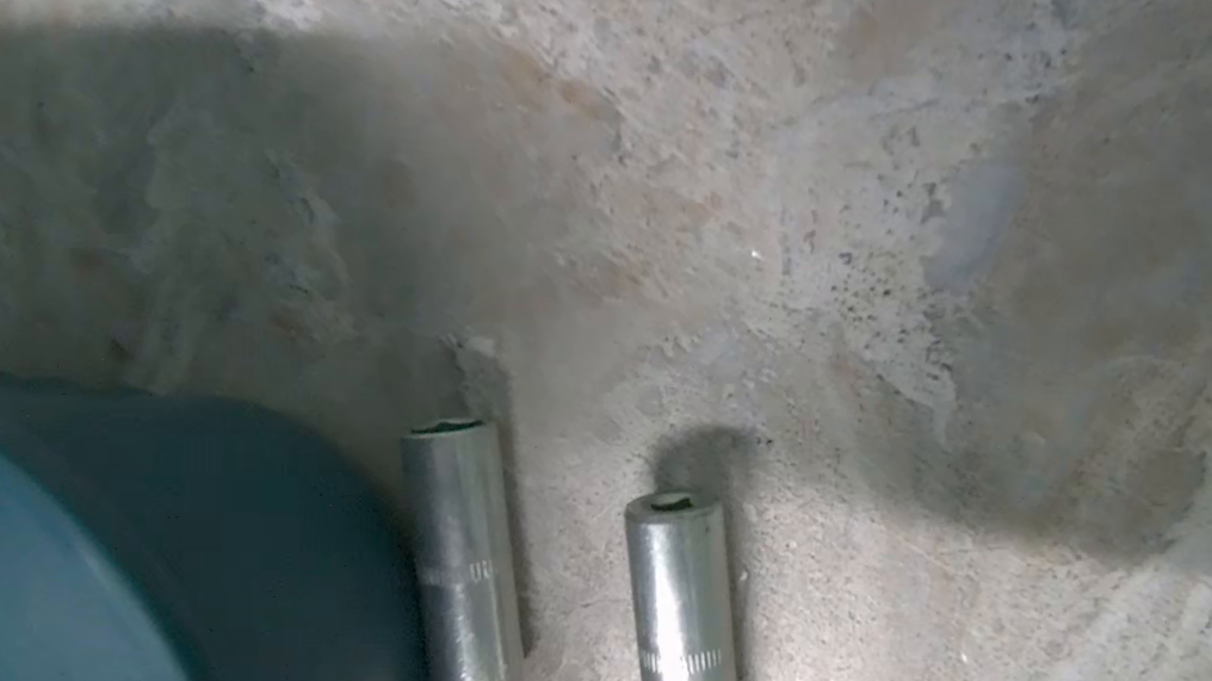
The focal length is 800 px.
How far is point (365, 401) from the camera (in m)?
0.149
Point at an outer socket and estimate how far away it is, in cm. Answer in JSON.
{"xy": [675, 521], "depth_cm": 12.7}
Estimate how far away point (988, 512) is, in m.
0.131
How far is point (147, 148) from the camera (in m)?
0.147
